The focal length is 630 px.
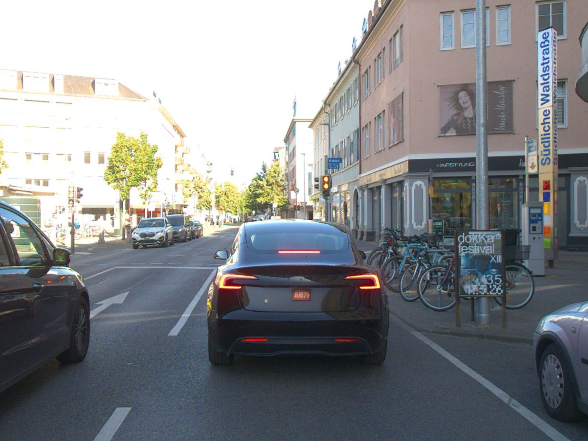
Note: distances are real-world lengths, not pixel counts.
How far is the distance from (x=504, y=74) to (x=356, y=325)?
2320 centimetres

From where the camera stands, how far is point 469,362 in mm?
6658

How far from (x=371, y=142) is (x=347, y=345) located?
3143 centimetres

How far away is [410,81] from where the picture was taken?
1084 inches

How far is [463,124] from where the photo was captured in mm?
26920

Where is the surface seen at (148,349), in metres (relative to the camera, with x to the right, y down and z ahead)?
(-1.69, 1.43, 7.24)

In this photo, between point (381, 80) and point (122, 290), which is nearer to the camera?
point (122, 290)

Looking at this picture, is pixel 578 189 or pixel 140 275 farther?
pixel 578 189

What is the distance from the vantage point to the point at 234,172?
64484 mm

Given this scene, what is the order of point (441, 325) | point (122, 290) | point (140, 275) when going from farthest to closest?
point (140, 275)
point (122, 290)
point (441, 325)

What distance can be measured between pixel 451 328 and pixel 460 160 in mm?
19433

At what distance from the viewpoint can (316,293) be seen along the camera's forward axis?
575cm

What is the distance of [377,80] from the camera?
114ft

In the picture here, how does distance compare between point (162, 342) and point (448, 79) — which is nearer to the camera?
point (162, 342)

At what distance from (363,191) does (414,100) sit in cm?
1226

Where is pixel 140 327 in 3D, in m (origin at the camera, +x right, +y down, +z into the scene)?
(-2.14, 1.42, 8.67)

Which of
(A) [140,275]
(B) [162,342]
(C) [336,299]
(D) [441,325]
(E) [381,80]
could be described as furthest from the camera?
(E) [381,80]

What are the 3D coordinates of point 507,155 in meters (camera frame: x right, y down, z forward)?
(8.91, -2.58, 26.33)

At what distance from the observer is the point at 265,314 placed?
5.72 metres

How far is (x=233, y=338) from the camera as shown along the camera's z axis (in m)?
5.78

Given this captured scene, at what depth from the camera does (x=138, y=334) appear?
8157 millimetres

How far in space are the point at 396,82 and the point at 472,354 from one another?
24.5m

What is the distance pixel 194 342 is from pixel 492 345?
11.7 feet
